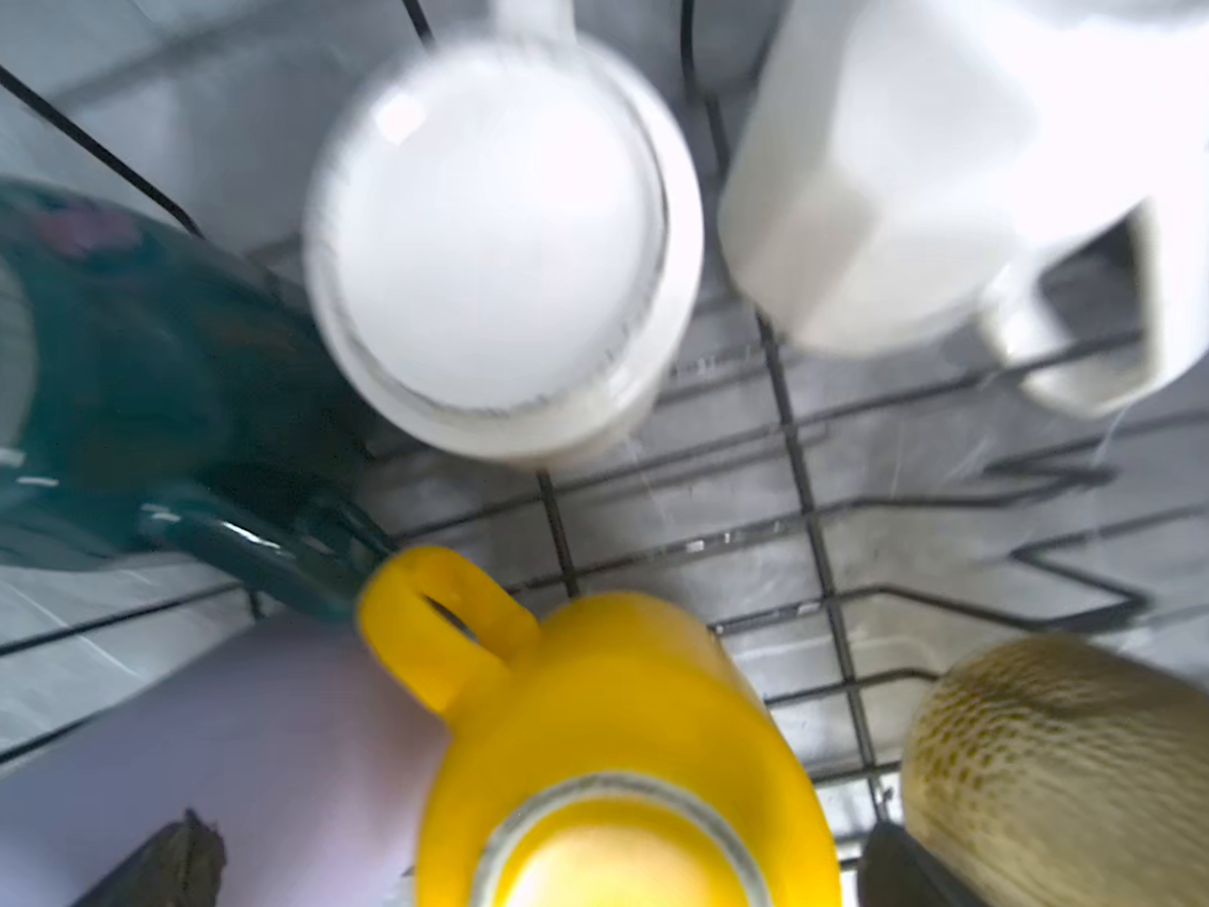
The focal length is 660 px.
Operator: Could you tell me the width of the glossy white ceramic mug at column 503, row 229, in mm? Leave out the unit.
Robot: 84
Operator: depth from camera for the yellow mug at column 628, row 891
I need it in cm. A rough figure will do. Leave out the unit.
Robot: 11
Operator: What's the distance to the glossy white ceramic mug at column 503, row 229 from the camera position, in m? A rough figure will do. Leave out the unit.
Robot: 0.14
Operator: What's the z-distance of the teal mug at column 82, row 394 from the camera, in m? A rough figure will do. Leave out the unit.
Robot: 0.12
